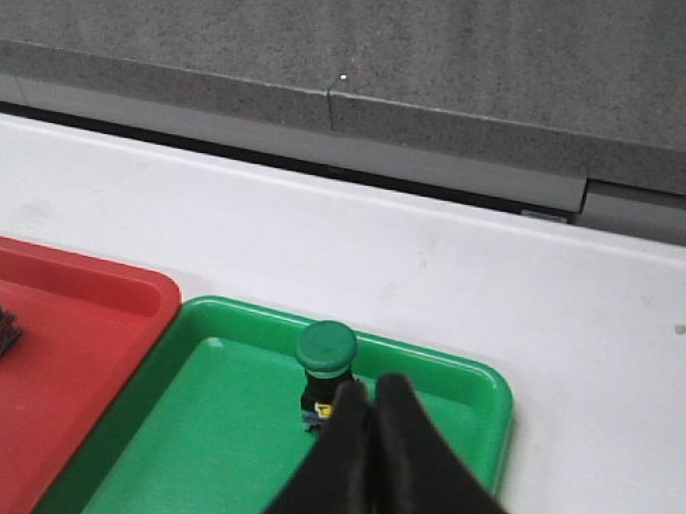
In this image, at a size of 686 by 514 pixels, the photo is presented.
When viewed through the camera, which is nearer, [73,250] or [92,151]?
[73,250]

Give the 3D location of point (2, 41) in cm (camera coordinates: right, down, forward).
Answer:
(-33.0, -20.9, 66.7)

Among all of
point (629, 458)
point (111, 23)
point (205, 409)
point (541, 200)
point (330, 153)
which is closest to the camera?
point (629, 458)

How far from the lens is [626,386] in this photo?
46.0cm

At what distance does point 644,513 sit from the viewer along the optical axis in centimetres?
39.8

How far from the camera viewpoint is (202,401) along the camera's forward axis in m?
0.470

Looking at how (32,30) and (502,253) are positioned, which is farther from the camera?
(32,30)

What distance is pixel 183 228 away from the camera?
23.85 inches

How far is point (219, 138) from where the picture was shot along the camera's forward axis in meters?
0.674

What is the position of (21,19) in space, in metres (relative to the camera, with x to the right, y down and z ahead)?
(-0.324, -0.239, 0.693)

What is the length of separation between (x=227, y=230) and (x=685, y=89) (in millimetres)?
405

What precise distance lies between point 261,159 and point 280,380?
27.4 cm

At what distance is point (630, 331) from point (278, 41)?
1.329 ft

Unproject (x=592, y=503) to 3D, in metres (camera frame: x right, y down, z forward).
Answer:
(0.150, 0.148, 0.404)

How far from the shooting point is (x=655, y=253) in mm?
548

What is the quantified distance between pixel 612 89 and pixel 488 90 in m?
0.103

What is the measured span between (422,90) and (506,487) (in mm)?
322

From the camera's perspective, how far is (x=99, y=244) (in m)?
0.597

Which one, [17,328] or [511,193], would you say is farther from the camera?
[511,193]

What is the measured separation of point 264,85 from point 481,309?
26.9 centimetres

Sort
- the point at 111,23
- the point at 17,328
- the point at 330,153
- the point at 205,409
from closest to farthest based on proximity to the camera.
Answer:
1. the point at 205,409
2. the point at 17,328
3. the point at 330,153
4. the point at 111,23

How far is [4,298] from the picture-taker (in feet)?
1.805

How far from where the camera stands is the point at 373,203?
61.6 cm
